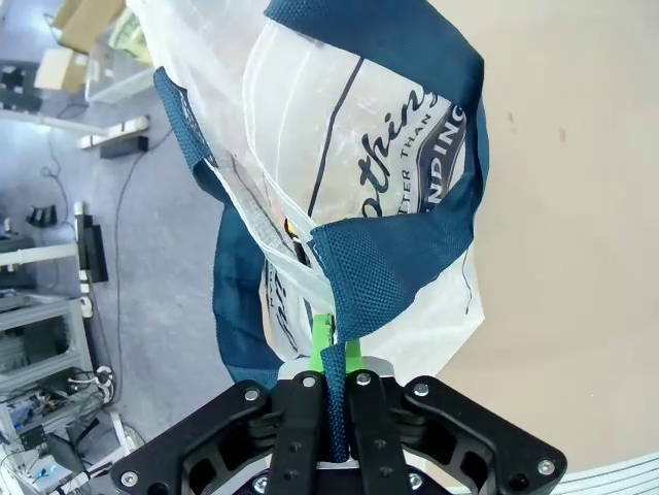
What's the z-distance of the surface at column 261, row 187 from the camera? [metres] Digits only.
0.134
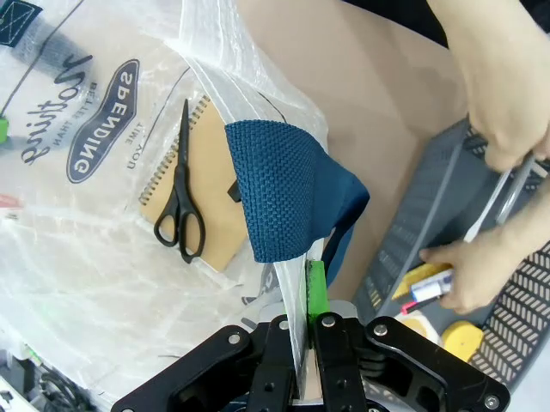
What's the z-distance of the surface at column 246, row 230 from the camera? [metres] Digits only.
0.371
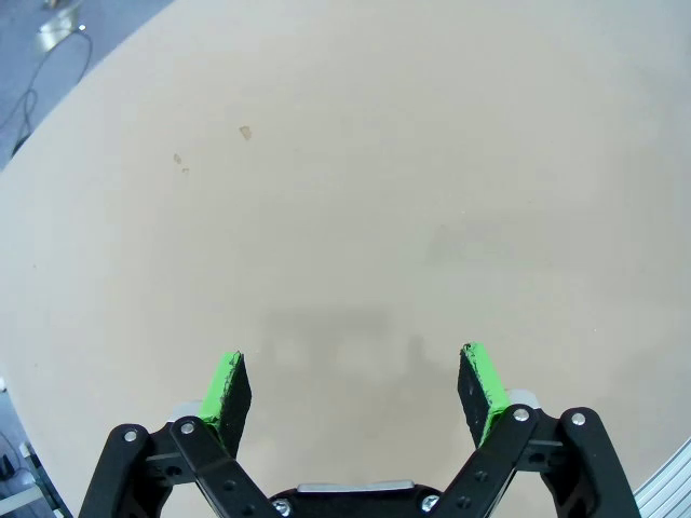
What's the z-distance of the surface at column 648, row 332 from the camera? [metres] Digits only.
0.215
